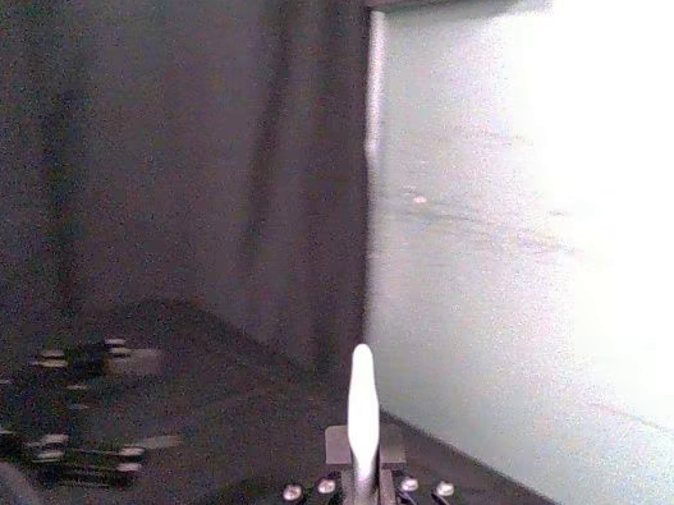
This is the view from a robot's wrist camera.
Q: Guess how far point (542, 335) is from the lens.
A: The depth is 71.5 cm.
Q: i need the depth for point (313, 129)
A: Around 83.4 cm.
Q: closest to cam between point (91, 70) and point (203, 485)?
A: Point (203, 485), I think.
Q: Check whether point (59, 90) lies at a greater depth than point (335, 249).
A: No.
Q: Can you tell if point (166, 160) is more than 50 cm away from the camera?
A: Yes.
